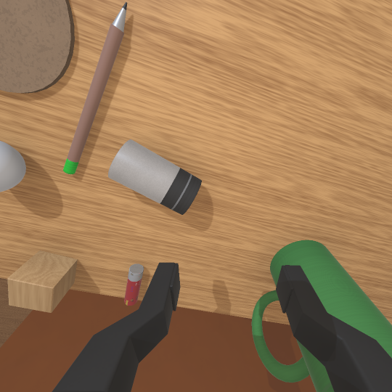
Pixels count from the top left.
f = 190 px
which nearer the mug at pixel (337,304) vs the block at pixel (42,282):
the mug
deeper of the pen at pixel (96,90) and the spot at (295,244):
the spot at (295,244)
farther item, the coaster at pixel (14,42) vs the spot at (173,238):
the spot at (173,238)
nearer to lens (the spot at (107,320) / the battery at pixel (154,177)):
the battery at pixel (154,177)
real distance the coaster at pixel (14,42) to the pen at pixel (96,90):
0.053 m
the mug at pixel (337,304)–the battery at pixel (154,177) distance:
0.161 m
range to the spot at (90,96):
0.143 m
